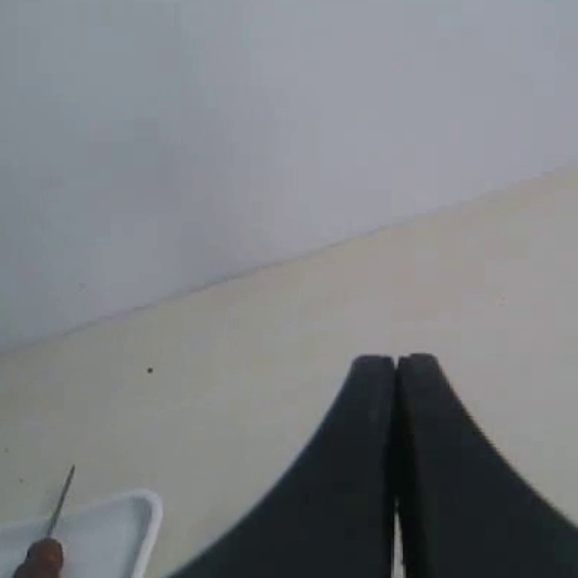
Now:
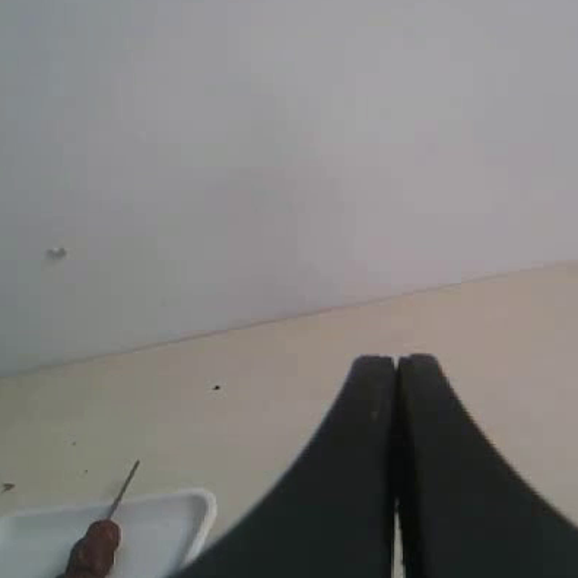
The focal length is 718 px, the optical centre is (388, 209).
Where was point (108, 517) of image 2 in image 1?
[48, 534]
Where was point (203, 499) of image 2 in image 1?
[148, 502]
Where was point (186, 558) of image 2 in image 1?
[135, 569]
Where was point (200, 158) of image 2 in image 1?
[92, 129]
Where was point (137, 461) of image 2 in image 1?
[73, 467]
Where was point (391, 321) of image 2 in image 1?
[326, 277]
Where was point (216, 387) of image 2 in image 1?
[149, 370]
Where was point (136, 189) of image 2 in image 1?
[25, 171]
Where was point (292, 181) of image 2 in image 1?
[199, 143]
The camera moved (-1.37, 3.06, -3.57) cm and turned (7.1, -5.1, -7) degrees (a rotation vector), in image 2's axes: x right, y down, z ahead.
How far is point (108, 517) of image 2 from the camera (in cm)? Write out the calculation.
Match in image 1: (48, 534)
Lens distortion: small
Corrected for the turn = (48, 534) rotated by (-7.1, 5.1, 7) degrees = (62, 589)
Shift in y = 589 - 517 = 72 px
Pixels from centre = 589 - 209 = 380 px
Depth = (focal length * move down - pixels from centre * move ahead) / shift = (718 * 3.06 - 380 * (-3.57)) / 72 = (2197.08 - (-1356.6)) / 72 = 3553.68 / 72 = 49.4 cm
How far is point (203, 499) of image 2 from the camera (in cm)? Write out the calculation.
Match in image 1: (148, 502)
Lens distortion: small
Corrected for the turn = (148, 502) rotated by (-7.1, 5.1, 7) degrees = (166, 572)
Shift in y = 572 - 499 = 73 px
Pixels from centre = 572 - 209 = 363 px
Depth = (focal length * move down - pixels from centre * move ahead) / shift = (718 * 3.06 - 363 * (-3.57)) / 73 = (2197.08 - (-1295.91)) / 73 = 3492.99 / 73 = 47.8 cm
